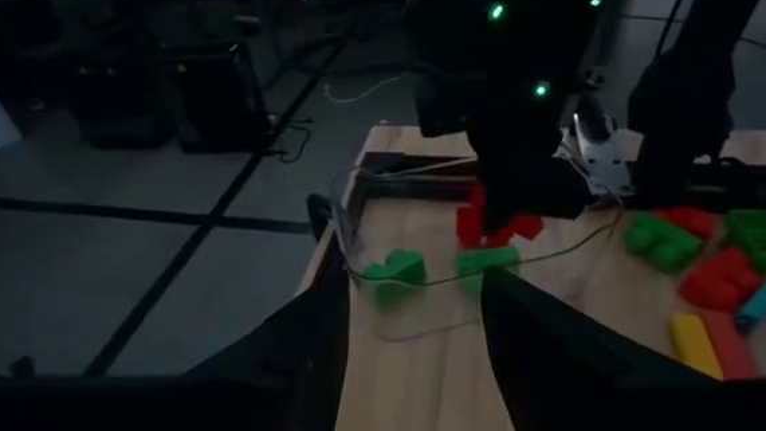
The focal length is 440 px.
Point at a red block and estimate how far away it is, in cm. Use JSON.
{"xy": [718, 286], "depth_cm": 40.0}
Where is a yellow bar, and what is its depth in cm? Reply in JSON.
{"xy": [691, 340], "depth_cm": 37.6}
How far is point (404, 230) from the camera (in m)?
0.543
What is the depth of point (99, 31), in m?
2.502
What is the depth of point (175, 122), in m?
2.335
